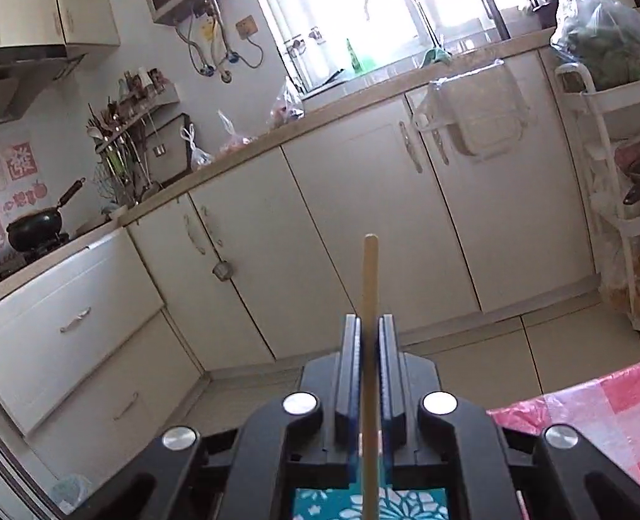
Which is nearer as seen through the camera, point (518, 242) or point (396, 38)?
point (518, 242)

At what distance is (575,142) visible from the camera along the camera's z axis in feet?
2.576

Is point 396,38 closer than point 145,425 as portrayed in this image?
No

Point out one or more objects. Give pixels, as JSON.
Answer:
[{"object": "single wooden chopstick", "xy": [369, 291]}]

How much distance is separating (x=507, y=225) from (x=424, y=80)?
44.1cm

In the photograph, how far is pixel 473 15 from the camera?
121.9cm

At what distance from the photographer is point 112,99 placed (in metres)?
1.685

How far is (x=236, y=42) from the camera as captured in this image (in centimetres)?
147.0

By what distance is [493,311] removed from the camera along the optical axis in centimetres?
106.9

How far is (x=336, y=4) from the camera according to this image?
4.482 feet

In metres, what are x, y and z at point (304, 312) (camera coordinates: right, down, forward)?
(-0.051, 0.172, 1.258)

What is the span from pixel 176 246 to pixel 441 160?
2.976ft

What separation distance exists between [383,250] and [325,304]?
0.268 metres

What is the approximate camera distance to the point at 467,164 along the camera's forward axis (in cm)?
91.4

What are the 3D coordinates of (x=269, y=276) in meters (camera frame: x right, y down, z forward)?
(-0.161, 0.053, 1.234)

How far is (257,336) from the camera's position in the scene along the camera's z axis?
1362 millimetres

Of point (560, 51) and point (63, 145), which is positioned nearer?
point (560, 51)

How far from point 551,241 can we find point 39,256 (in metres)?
1.736
